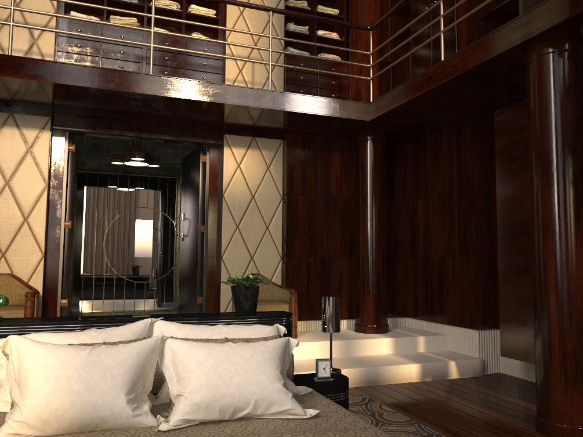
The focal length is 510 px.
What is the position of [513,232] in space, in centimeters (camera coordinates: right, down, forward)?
(156, 10, 360)

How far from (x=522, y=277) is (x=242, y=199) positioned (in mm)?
2548

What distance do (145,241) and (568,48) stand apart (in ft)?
16.5

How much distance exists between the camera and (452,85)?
3668mm

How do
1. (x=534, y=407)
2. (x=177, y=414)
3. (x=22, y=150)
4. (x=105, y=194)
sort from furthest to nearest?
(x=105, y=194)
(x=22, y=150)
(x=534, y=407)
(x=177, y=414)

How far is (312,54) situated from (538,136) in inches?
122

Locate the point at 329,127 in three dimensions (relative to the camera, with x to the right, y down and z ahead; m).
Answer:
(0.36, -0.86, 4.87)

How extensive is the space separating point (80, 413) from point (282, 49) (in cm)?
431

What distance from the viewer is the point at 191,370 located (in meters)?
1.78

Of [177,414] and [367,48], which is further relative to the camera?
[367,48]

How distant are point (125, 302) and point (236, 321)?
4164mm

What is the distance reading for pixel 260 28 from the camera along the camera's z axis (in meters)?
5.11

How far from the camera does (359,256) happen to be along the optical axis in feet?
16.1

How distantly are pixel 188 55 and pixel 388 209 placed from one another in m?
2.51

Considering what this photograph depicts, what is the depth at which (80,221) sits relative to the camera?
6.17 meters

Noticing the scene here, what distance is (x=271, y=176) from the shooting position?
505 centimetres

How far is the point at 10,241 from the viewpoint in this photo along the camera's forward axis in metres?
4.19

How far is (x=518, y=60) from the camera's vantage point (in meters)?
3.21

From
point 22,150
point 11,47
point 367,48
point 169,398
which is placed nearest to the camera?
point 169,398

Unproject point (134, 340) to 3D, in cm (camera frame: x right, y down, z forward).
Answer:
(-60, 47, 198)

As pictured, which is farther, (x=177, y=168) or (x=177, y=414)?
(x=177, y=168)

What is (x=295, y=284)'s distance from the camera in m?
4.94

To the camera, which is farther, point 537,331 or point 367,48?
point 367,48
